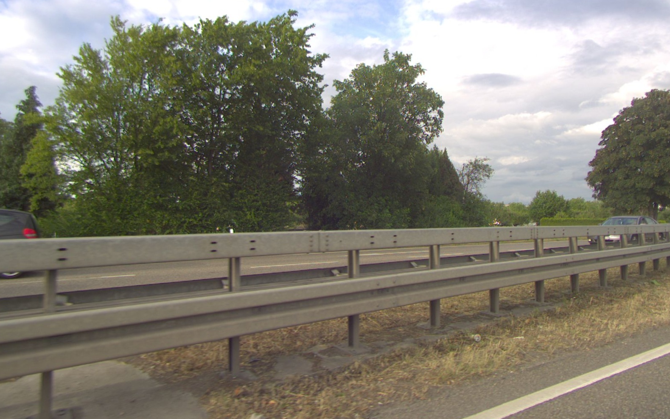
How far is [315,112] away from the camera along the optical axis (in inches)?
791

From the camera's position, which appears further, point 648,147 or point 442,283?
point 648,147

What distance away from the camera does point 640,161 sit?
136 feet

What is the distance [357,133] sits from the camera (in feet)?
84.3

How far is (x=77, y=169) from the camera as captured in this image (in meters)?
15.6

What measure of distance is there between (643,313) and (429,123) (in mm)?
19801

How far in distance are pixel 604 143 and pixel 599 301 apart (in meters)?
44.1

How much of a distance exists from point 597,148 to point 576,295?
160 ft

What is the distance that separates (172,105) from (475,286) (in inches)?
627

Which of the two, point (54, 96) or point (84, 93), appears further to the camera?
point (54, 96)

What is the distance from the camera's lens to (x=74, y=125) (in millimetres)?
15321

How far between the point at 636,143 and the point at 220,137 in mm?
41038

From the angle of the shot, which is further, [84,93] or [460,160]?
[460,160]

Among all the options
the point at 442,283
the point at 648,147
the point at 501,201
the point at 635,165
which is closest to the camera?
the point at 442,283

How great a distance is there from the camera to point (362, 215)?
74.5 feet

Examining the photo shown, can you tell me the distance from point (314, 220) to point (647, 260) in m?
21.5

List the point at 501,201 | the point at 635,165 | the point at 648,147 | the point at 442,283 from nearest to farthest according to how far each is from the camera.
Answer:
1. the point at 442,283
2. the point at 648,147
3. the point at 635,165
4. the point at 501,201

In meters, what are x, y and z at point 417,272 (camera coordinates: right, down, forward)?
(0.85, 0.62, 4.35)

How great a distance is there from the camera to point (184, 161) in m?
18.3

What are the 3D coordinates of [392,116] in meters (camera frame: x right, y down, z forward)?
(2.93, -4.61, 21.70)

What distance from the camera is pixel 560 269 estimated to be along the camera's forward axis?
646 cm

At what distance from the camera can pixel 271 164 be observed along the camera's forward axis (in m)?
20.0

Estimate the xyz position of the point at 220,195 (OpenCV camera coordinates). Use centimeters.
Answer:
(-524, -62, 1881)
